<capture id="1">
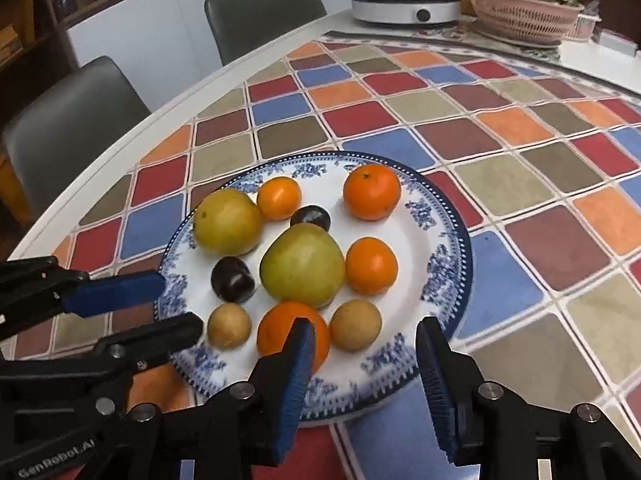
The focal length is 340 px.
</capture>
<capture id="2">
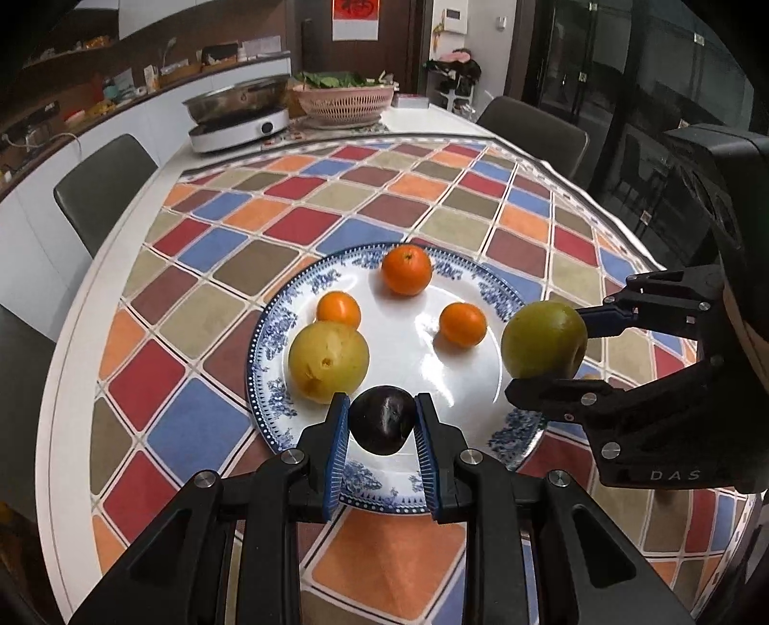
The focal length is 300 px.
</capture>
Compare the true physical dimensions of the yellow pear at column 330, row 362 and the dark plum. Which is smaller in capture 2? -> the dark plum
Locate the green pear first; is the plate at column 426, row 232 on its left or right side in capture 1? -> right
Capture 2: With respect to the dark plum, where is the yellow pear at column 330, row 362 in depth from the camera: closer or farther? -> farther
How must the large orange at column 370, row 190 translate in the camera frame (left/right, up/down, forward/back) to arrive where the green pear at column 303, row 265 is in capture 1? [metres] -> left 0.036 meters; down 0.046 meters; back 0.053 meters
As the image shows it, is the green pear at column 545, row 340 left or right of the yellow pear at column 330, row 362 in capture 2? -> right
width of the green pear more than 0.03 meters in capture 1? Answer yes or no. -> yes
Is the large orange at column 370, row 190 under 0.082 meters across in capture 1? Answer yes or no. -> yes
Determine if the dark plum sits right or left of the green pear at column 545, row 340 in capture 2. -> left
